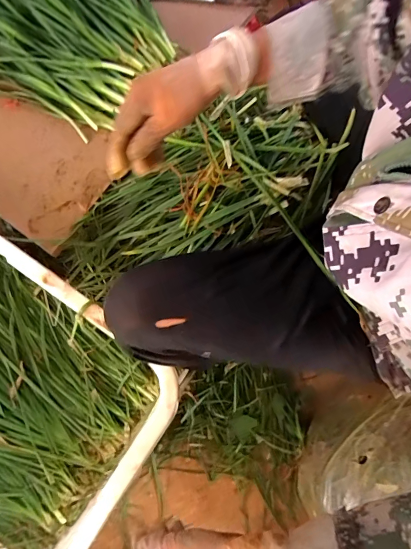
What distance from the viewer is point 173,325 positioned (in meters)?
0.349

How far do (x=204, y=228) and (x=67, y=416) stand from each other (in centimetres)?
41.4

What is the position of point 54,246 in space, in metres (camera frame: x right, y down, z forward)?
(-0.238, -0.043, 0.536)

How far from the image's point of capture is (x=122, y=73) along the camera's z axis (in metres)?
0.563

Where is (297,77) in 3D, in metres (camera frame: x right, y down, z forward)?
(0.104, -0.222, 0.392)

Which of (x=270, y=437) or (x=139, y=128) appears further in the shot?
(x=270, y=437)

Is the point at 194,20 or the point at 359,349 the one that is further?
the point at 194,20

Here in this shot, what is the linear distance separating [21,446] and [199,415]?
34.8cm

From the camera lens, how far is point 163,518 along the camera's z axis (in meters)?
0.744

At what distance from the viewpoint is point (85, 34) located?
0.573 m

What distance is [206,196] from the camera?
20.52 inches

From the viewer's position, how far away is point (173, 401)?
0.460 metres

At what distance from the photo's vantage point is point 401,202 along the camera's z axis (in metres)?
0.256

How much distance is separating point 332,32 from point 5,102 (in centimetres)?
54.0

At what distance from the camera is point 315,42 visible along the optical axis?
1.177ft

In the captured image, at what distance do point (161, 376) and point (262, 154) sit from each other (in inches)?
13.99

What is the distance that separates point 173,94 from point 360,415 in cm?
64.2

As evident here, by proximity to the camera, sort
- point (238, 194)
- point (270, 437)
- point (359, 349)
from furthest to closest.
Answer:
point (270, 437) → point (238, 194) → point (359, 349)

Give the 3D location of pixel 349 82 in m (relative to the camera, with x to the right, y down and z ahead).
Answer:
(0.175, -0.234, 0.425)

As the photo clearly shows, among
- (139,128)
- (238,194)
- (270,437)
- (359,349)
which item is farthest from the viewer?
(270,437)

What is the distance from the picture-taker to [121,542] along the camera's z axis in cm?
73.6

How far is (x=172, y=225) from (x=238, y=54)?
250 mm

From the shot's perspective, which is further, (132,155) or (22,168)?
(22,168)
